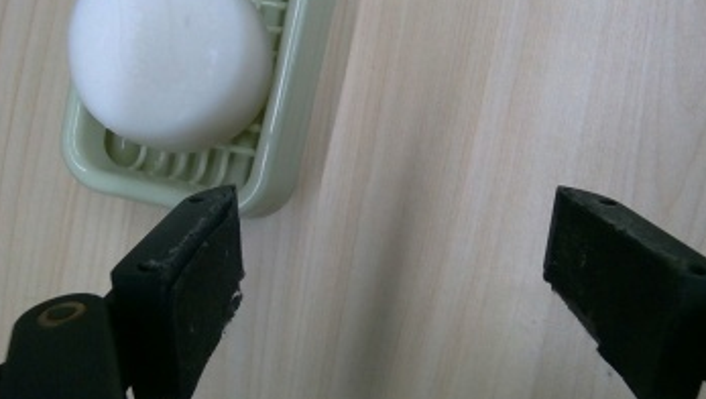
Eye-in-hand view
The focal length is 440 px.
Operator: What's the camera depth reading for the spot at (495, 58)? Roughly is fine.
Robot: 0.18 m.
Operator: Verify: the spot at (652, 310) has smaller depth from the camera than the spot at (159, 196).
Robot: Yes.
Operator: Is it the case that the spot at (125, 247) is closer to the camera than the spot at (690, 169)?
Robot: No.
Operator: At what distance from the camera does the spot at (334, 347) appear? Roughly is fine.
Robot: 0.19 m.
